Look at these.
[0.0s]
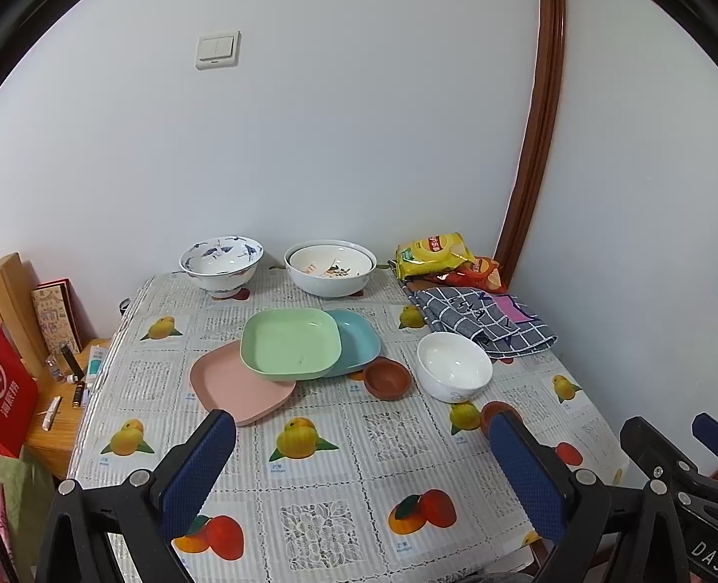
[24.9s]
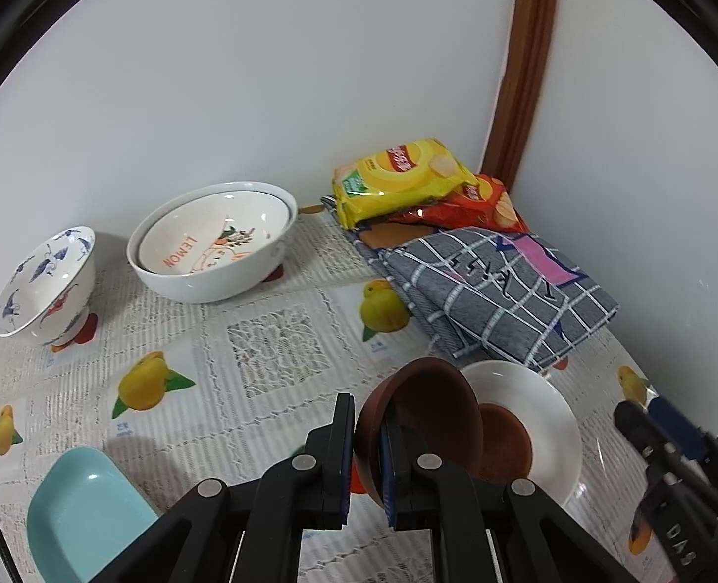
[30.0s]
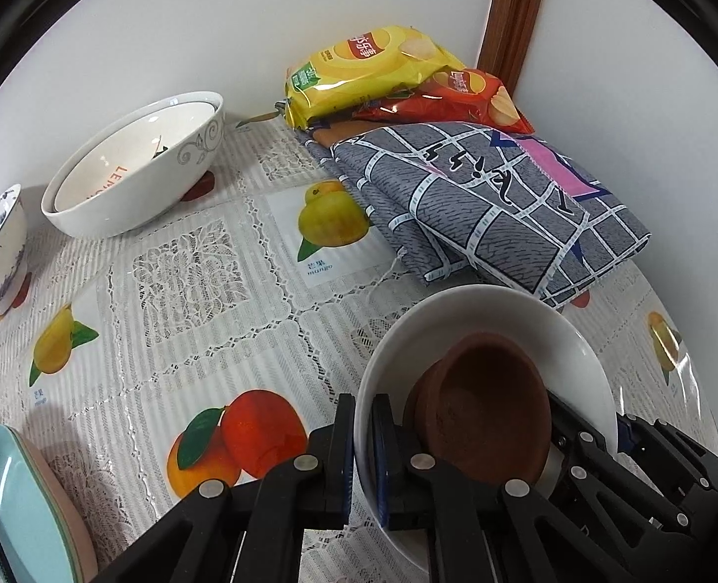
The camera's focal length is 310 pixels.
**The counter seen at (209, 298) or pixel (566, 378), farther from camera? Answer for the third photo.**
The counter seen at (209, 298).

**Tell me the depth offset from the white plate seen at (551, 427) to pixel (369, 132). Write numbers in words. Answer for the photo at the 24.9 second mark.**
Twenty-five centimetres.

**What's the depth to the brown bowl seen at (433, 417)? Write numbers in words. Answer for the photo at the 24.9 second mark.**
Thirteen centimetres.

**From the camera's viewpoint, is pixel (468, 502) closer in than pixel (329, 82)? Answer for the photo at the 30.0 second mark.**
Yes.

